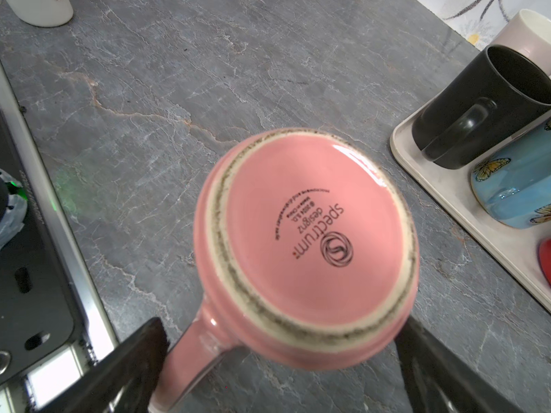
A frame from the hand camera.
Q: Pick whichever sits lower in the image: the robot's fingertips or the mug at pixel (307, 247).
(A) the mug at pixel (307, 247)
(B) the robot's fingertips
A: (B)
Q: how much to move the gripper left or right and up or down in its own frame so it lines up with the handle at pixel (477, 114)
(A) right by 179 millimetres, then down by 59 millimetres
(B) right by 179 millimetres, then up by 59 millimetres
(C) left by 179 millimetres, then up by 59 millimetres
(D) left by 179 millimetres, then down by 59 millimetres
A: (B)
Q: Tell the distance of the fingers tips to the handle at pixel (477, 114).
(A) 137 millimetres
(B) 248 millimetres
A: (B)
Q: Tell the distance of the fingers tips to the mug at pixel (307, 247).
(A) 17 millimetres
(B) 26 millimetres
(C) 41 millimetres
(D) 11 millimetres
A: (C)
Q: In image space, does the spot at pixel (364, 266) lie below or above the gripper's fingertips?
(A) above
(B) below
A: (A)
